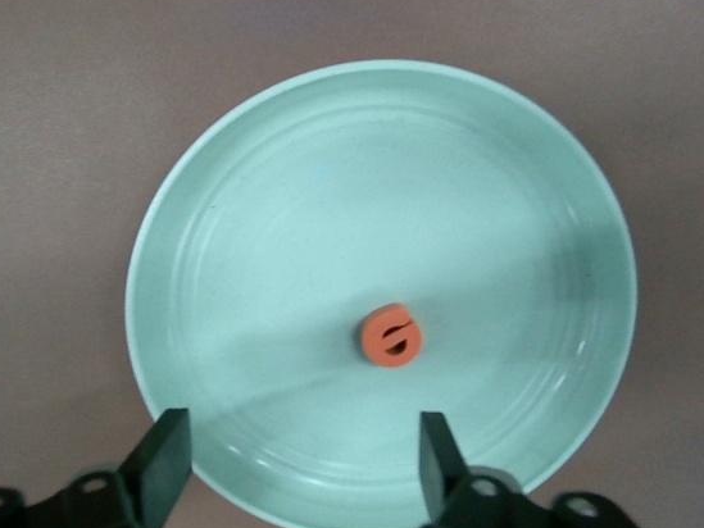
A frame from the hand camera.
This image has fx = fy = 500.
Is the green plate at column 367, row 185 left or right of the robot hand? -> right
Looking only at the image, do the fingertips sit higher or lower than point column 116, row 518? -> higher
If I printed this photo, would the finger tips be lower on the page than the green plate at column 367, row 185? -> yes
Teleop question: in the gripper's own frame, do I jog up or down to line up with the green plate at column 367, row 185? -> up
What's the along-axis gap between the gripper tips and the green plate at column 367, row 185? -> 4.6 cm
